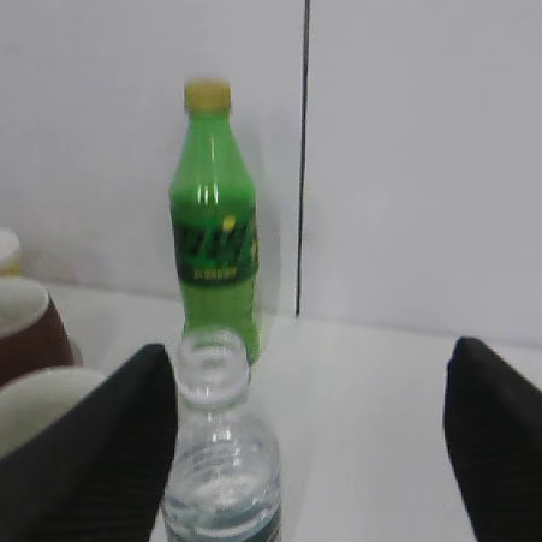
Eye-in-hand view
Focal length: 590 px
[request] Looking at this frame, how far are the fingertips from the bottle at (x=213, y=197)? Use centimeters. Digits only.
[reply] 26.7
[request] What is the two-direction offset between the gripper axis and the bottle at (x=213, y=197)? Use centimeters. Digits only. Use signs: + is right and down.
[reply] [-5.9, 4.0]
